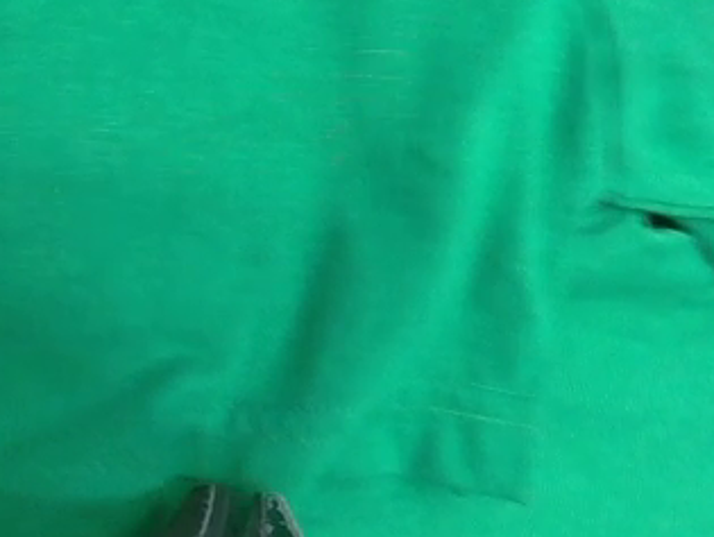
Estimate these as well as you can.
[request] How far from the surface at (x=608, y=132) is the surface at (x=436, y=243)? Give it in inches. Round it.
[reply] 2 in
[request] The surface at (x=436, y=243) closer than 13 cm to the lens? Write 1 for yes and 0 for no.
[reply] 0
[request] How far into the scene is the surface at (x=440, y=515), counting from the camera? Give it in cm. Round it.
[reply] 18 cm
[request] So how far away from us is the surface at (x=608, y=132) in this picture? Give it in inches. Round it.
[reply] 8 in
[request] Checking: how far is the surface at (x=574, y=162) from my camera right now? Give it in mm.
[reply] 193 mm
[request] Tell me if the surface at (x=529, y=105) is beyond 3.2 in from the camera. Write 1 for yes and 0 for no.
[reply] 1
